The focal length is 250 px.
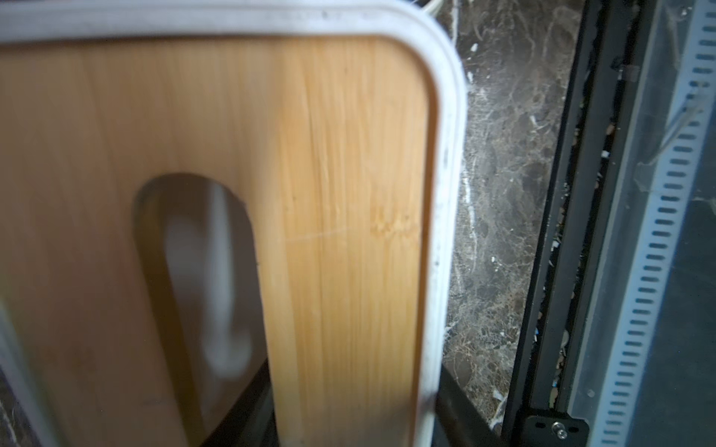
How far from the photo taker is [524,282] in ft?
0.865

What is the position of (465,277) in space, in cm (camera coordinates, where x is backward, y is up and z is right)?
(-26.5, -6.0, 12.0)

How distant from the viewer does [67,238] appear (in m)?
0.064

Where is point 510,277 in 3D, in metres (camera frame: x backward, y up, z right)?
(-0.264, -0.060, 0.167)

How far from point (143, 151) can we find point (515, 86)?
29.5 centimetres

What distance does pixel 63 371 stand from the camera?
77mm

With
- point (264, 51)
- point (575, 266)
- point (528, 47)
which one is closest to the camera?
point (264, 51)

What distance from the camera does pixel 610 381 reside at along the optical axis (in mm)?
268

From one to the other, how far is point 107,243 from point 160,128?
3.3 cm

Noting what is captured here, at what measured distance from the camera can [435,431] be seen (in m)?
0.077

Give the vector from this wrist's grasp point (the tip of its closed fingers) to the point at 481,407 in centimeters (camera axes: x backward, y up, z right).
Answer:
(-18.7, -15.1, 14.6)

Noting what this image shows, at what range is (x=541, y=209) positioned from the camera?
10.01 inches

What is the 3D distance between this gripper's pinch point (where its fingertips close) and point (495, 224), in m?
0.224

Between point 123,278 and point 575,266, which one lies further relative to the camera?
point 575,266

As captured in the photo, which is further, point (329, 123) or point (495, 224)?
point (495, 224)

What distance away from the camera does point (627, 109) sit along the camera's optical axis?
9.38 inches

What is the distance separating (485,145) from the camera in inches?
9.79

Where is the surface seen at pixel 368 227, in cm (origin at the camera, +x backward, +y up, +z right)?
(-6.1, -0.2, 0.4)

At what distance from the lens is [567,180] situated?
0.820ft

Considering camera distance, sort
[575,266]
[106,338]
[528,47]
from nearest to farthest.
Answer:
[106,338] < [528,47] < [575,266]

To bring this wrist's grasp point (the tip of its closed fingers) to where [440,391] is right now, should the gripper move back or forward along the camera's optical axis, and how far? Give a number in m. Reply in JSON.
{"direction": "back", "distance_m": 0.024}

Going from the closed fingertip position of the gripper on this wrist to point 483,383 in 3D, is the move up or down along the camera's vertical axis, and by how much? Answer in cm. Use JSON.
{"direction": "down", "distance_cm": 12.3}

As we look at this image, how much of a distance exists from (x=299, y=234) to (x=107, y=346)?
0.068 m

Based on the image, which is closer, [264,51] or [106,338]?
[264,51]

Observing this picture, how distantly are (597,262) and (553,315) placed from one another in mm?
67

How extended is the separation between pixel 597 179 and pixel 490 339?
0.188 metres

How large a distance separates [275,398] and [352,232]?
0.182 ft
